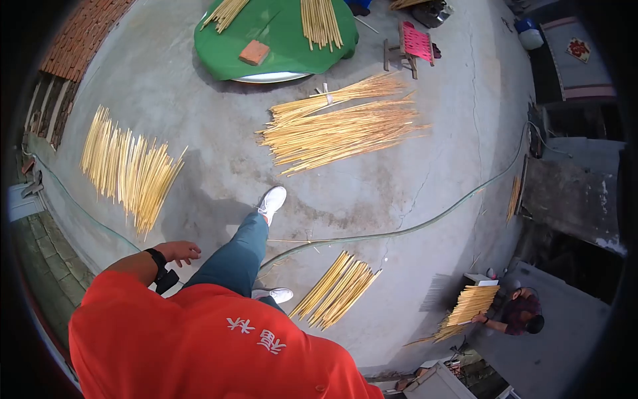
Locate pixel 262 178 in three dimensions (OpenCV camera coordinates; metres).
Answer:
(-0.311, -0.100, 1.066)

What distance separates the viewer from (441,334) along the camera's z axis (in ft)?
4.793

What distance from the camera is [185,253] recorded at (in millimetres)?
436

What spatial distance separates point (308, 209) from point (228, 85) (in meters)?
0.868

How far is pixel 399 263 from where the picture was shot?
1270 millimetres

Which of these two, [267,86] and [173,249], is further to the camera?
[267,86]

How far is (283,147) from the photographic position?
3.458 ft

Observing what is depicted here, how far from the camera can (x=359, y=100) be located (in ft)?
3.522

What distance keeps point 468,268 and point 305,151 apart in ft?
5.711

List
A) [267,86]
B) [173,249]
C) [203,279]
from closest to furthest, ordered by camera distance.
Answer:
[173,249] < [203,279] < [267,86]

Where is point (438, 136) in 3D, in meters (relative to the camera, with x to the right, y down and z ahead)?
(0.800, -0.414, 1.180)

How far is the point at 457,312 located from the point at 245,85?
7.103ft

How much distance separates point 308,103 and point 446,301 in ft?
6.305

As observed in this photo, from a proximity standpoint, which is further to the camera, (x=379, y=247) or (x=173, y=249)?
(x=379, y=247)

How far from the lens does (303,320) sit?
120.3cm

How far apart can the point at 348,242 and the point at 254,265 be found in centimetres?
71.3

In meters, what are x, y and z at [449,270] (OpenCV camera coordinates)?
(1.078, 0.616, 1.376)

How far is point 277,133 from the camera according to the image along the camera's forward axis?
40.37 inches

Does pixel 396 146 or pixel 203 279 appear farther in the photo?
pixel 396 146

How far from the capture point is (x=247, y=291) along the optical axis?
0.510m

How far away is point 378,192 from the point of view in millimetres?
1181

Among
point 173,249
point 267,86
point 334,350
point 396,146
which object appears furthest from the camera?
point 396,146

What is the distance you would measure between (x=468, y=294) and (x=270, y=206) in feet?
5.211
